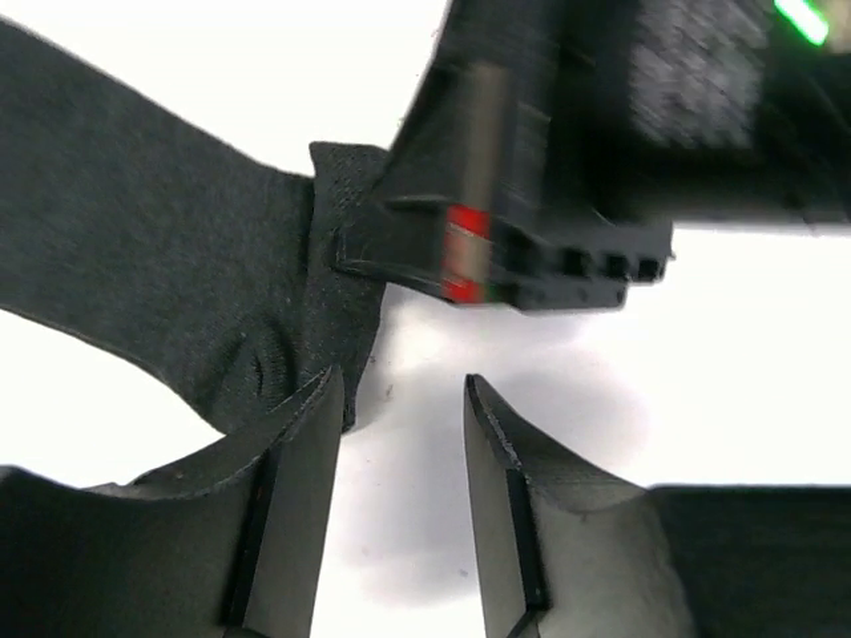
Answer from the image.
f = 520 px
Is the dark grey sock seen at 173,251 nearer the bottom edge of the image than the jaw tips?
No.

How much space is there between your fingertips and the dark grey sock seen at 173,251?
10.6cm.

